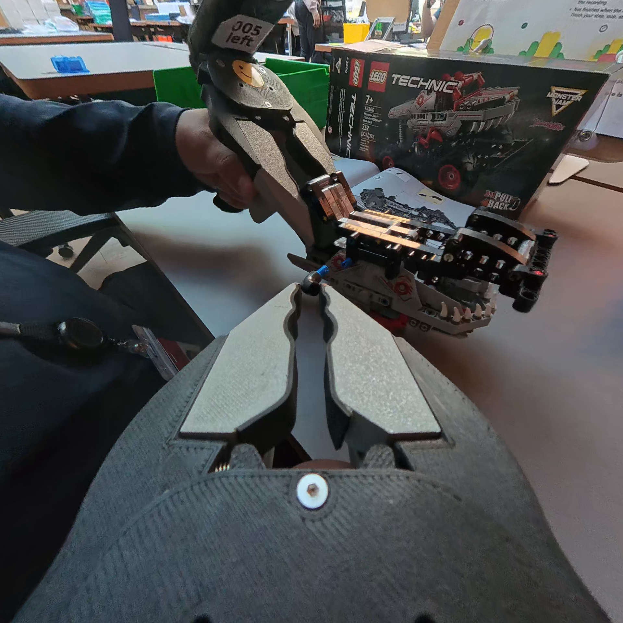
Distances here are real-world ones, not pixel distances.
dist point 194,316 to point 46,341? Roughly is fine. Estimated: 0.10m.
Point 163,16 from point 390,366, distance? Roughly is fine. approx 5.37m
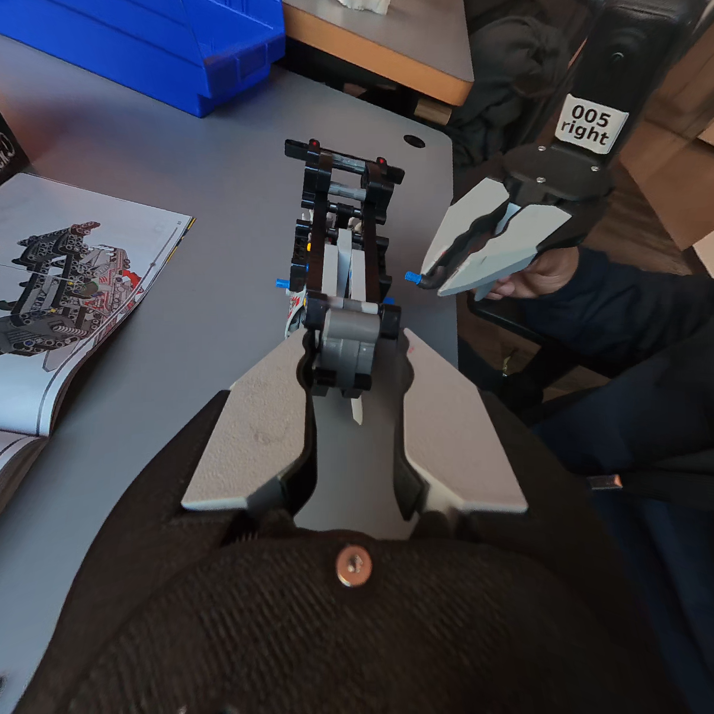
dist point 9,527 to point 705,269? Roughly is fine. Estimated: 3.34m.
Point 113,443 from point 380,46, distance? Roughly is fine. approx 0.58m
